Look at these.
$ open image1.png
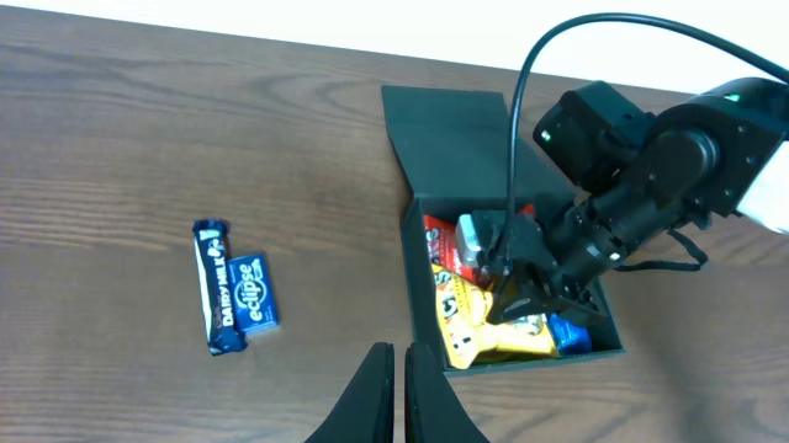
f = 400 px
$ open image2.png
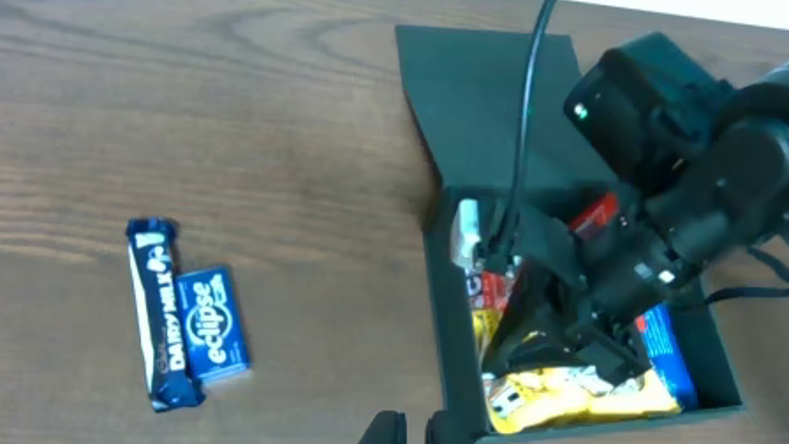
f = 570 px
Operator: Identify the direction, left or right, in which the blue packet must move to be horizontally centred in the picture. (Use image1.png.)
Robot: Right
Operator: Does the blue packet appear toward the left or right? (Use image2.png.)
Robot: Left
